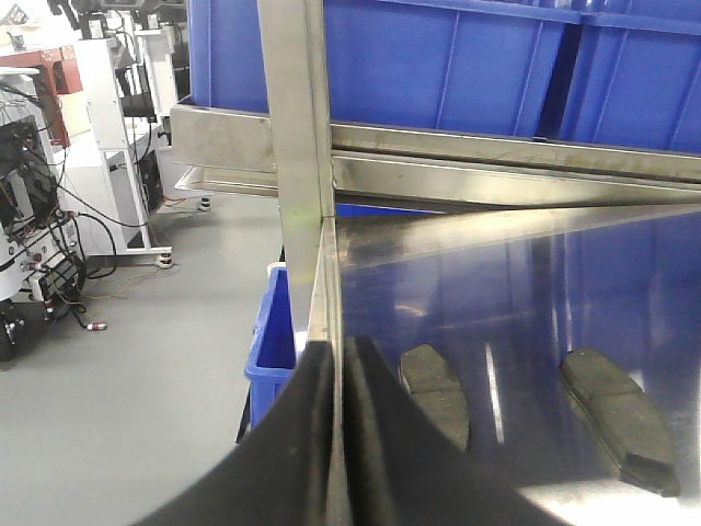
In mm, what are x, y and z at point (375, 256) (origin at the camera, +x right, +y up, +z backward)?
(35, -15, -544)

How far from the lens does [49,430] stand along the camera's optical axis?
1545 mm

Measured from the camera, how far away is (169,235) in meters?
2.827

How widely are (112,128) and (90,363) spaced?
104.1 centimetres

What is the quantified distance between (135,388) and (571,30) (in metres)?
1.560

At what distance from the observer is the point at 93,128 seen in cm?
234.2

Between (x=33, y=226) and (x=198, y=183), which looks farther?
(x=33, y=226)

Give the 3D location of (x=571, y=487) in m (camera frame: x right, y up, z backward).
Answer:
(0.119, -0.127, -0.284)

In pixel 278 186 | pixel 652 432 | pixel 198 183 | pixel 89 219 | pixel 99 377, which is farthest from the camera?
pixel 89 219

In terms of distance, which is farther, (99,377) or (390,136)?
(99,377)

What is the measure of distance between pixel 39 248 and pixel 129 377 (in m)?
0.608

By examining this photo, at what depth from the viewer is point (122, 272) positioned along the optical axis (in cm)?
245.4

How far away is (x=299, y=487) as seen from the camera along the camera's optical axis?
67mm

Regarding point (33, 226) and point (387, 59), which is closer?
point (387, 59)

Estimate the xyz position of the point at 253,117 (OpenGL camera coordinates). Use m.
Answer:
(-0.102, 0.146, -0.638)

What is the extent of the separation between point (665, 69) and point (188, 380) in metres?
1.521

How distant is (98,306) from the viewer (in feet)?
7.201

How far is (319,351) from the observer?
0.111 meters

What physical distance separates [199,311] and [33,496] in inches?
35.16

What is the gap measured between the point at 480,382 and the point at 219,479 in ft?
1.049

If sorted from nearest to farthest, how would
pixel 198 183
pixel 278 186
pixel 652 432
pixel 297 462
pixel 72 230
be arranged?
1. pixel 297 462
2. pixel 652 432
3. pixel 278 186
4. pixel 198 183
5. pixel 72 230

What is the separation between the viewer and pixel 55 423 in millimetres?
1570

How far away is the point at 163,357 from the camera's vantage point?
185.1 centimetres
